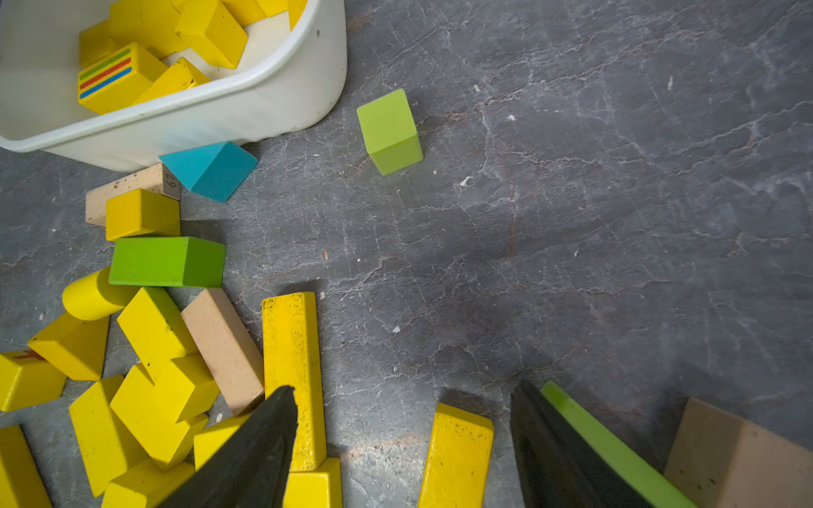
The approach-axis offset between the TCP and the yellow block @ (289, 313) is 2.9 inches.
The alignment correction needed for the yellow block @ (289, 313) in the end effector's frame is 2.7 inches to the left and 0.9 inches down.
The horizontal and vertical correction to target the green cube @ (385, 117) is 0.4 inches to the left and 3.0 inches up.
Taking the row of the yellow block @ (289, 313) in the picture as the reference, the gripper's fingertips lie below it.
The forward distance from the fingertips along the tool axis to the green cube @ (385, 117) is 4.5 inches.
